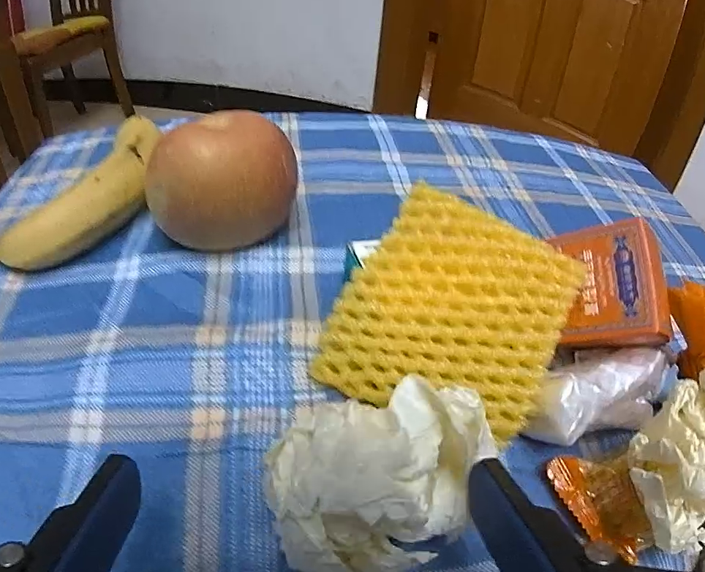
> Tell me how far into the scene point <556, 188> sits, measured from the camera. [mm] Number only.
302
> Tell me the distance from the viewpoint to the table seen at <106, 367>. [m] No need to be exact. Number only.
0.16
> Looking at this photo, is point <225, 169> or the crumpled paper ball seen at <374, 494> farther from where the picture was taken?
point <225, 169>
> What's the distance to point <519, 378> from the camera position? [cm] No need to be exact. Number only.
14
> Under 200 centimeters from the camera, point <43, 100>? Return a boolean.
True
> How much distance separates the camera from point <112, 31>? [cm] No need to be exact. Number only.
127
